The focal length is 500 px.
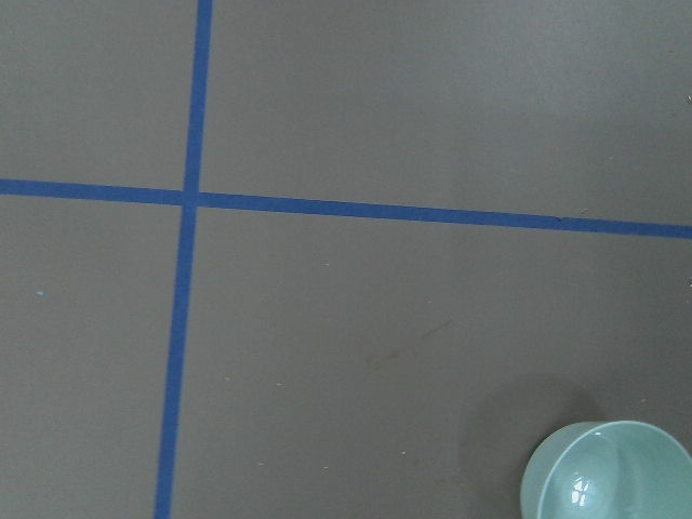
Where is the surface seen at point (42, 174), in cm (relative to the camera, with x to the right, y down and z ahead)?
(-19.5, -5.6, 32.1)

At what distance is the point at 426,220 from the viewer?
1.183 ft

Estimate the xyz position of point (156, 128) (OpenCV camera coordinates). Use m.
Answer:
(-0.127, -0.089, 0.335)

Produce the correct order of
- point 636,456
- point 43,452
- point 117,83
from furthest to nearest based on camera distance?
1. point 636,456
2. point 117,83
3. point 43,452

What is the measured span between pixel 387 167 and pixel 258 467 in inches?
8.76

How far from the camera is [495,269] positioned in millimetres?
366

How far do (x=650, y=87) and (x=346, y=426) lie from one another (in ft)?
1.164

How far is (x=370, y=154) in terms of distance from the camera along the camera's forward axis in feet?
1.173

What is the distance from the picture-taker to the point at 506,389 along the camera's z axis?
0.361 m

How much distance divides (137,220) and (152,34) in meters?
0.128

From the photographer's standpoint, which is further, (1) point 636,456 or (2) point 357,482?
(1) point 636,456

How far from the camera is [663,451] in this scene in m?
0.348

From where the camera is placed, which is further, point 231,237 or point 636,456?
point 636,456

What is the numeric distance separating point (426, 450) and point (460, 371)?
0.059m

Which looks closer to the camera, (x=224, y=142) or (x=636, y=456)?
(x=224, y=142)

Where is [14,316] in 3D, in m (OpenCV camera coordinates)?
(-0.207, 0.034, 0.312)

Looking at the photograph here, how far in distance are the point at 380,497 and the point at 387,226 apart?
0.610 ft

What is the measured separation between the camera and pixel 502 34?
0.382 metres

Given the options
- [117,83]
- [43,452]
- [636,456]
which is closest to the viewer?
[43,452]

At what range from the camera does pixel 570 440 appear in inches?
12.99

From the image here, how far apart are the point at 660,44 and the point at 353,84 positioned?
0.258 m

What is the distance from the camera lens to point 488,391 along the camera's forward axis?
1.177ft

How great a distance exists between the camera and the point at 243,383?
33.1 centimetres
